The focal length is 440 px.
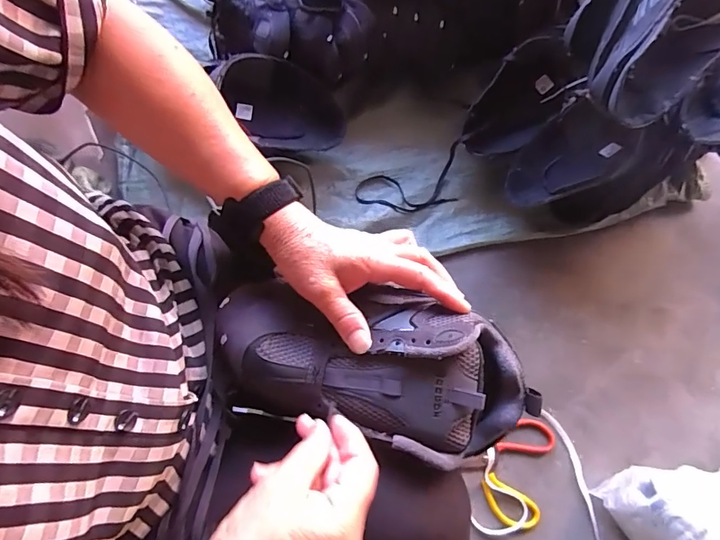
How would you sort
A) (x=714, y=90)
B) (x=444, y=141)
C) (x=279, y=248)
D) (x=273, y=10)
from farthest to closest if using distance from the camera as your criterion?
1. (x=444, y=141)
2. (x=273, y=10)
3. (x=714, y=90)
4. (x=279, y=248)

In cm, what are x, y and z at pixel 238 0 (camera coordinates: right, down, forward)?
(-21.2, -47.2, 77.1)

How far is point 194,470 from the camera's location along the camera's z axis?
0.343 metres

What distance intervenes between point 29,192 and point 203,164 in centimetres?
13.2

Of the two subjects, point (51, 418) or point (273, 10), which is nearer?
point (51, 418)

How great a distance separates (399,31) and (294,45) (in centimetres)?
18.4

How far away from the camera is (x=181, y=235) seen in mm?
421

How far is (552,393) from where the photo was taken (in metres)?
0.763

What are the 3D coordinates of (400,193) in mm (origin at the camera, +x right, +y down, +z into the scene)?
(78, -146, 844)

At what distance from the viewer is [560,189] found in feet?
2.371

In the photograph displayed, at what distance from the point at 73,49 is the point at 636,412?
0.895 m

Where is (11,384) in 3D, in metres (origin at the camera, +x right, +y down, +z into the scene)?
(-0.158, 0.052, 0.202)

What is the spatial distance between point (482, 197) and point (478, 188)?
2.1 cm

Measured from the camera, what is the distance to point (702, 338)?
81.4 cm

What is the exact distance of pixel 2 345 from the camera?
0.646 feet

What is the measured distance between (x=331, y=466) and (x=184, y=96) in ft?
0.895

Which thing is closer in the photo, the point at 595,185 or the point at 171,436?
the point at 171,436

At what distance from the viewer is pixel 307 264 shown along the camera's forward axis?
33.2cm

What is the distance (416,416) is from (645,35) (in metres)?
0.575

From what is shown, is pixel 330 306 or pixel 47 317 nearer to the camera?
pixel 47 317

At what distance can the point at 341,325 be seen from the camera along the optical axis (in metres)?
0.337

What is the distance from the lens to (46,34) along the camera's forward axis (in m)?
0.253

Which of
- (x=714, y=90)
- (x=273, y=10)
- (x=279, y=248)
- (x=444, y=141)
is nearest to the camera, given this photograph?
(x=279, y=248)
